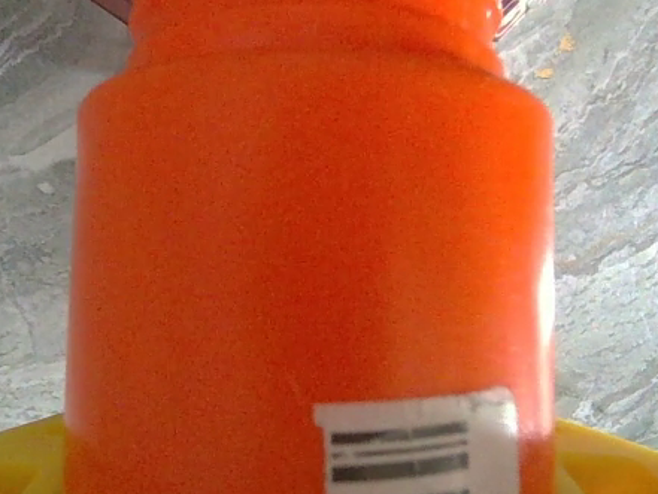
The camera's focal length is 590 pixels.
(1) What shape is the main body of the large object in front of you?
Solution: Roughly cylindrical, with rounded shoulders
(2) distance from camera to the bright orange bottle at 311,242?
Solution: approximately 5.6 cm
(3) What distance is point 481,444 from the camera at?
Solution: approximately 6.0 cm
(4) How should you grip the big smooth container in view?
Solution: Close your fingers evenly on opposite sides of its body, firmly enough that the smooth surface doesn't slip.
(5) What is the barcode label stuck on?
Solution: The orange container
